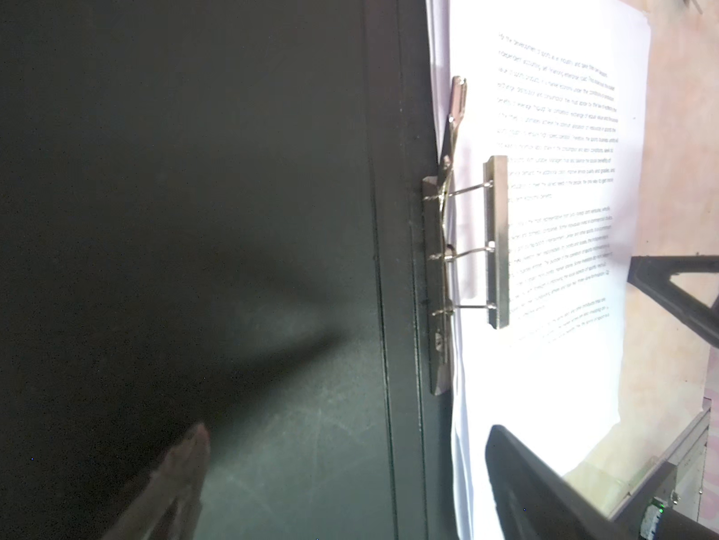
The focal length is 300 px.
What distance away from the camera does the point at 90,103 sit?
7.1 cm

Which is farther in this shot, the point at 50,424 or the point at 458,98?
the point at 458,98

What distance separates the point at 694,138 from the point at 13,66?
525 millimetres

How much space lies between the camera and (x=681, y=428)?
43.9 cm

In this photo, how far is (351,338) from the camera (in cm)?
11.9

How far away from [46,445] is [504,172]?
0.170m

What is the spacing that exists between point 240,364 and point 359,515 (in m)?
0.088

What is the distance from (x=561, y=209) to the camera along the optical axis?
0.194 metres

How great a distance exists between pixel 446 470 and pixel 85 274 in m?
0.174

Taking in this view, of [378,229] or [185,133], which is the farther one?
[378,229]

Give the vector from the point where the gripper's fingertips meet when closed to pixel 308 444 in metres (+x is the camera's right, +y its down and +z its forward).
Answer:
(-0.014, 0.011, 0.019)

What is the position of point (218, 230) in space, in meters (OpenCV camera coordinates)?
(-0.043, -0.011, 0.089)

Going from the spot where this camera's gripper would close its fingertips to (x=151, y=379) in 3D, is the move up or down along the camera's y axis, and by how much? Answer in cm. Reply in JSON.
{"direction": "up", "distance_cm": 2.2}

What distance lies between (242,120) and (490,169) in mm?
96

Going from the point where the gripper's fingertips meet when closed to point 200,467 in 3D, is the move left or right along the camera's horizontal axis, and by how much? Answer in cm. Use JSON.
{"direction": "left", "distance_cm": 4.1}

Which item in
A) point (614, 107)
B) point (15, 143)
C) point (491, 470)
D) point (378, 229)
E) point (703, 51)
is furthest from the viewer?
point (703, 51)

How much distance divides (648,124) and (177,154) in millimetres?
362

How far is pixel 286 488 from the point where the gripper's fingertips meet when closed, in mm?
37

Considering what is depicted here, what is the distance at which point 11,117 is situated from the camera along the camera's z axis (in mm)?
64

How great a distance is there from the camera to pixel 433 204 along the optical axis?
0.135 m

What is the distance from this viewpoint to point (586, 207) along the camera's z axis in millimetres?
213

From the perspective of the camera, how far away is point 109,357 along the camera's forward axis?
3.06 inches

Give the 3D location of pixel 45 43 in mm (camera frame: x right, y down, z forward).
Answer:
(-72, -49, 65)

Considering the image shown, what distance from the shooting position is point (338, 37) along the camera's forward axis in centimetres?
10.4

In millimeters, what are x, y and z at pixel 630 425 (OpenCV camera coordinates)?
(277, 149, 325)

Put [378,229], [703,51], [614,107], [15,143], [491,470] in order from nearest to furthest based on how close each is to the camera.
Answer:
[15,143]
[491,470]
[378,229]
[614,107]
[703,51]

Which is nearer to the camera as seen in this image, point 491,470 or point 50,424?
point 50,424
